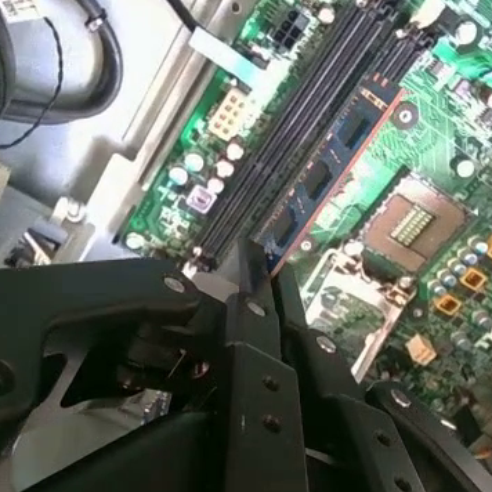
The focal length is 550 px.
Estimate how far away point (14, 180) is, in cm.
26.7
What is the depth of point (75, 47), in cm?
23.8
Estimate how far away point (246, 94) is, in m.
0.226
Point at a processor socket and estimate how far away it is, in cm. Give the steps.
Pixel: (412, 225)
Endpoints: (386, 259), (439, 193)
Size in the image = sqrt((439 - 386)^2 + (259 - 193)^2) = 85 px
True size ≈ 4.0 cm
Distance from the camera = focal length * true size / size in the image = 550 * 4.0 / 85 = 25.9 cm
